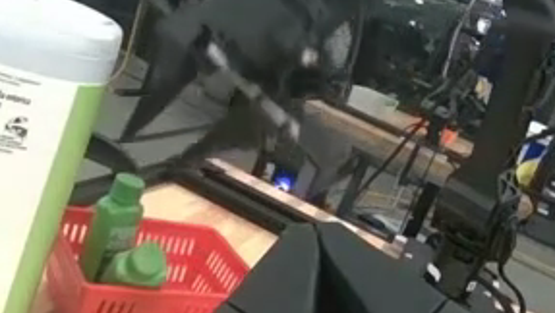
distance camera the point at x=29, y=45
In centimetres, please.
30.2 centimetres
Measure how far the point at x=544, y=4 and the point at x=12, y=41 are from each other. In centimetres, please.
49.0 centimetres
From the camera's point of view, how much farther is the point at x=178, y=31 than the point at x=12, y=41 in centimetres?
7.3 centimetres
